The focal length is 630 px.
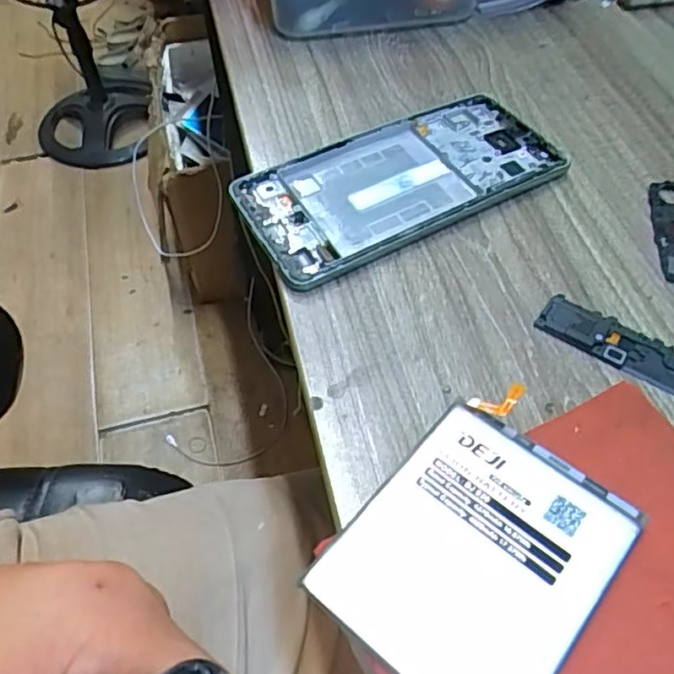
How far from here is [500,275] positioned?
0.914 ft

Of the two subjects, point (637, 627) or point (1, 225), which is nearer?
point (637, 627)

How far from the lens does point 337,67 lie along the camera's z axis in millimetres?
373

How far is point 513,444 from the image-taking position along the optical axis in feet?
0.607

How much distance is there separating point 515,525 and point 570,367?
0.332ft

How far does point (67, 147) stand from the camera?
1.469m

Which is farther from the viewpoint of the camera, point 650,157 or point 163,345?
point 163,345

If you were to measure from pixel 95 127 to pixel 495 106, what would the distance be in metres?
1.400

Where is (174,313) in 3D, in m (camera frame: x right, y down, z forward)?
(-0.307, -0.044, 1.192)

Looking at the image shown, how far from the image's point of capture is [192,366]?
3.747 ft

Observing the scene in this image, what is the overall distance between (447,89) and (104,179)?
4.004 ft

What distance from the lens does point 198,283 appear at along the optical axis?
3.708ft

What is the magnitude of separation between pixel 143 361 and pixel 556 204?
39.43 inches

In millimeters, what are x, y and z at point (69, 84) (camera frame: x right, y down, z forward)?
(-686, -649, 1618)

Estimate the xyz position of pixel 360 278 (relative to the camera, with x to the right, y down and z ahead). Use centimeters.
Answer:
(1.0, -2.6, 27.9)

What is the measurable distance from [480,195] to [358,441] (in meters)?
0.137

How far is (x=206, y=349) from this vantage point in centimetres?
117.3

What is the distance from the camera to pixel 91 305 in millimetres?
1229

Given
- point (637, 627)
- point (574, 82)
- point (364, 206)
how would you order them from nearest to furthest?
point (637, 627) → point (364, 206) → point (574, 82)

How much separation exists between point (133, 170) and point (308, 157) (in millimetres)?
1198

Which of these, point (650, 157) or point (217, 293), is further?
point (217, 293)

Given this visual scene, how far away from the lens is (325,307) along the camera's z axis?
0.271m

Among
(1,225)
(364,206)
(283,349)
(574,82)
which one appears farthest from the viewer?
(1,225)
